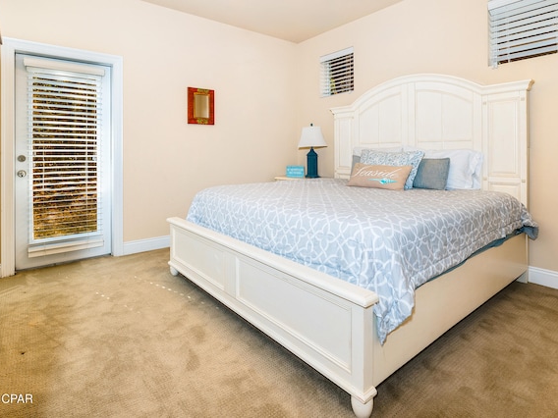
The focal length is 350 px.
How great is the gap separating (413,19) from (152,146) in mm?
2892

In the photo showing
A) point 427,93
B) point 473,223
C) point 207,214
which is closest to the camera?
point 473,223

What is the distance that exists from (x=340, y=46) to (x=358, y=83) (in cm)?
57

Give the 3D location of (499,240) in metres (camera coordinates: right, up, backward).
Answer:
(1.46, -0.21, -2.33)

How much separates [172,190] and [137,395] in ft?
8.67

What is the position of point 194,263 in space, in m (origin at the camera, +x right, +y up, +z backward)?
(-0.62, -0.40, -2.56)

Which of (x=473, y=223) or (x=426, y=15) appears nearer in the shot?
(x=473, y=223)

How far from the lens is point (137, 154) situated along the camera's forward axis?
3.57 m

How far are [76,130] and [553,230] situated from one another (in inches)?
162

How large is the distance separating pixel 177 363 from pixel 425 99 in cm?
295

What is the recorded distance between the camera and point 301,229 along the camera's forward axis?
172 cm

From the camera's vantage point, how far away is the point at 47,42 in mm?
3020

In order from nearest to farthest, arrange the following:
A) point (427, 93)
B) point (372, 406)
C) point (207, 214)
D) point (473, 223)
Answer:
1. point (372, 406)
2. point (473, 223)
3. point (207, 214)
4. point (427, 93)

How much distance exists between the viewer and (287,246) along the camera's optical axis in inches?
70.4

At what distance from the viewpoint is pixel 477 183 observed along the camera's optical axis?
9.26 ft

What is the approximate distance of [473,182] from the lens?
2.82m

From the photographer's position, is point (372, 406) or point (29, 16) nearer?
point (372, 406)

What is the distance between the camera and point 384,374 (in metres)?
1.43

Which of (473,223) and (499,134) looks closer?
(473,223)

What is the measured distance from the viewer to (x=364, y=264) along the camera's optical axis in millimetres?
1417

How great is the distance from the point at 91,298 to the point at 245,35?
3.42 meters

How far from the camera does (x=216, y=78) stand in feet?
13.4

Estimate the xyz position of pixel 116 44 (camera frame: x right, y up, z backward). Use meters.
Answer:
(-1.58, 1.59, -3.38)
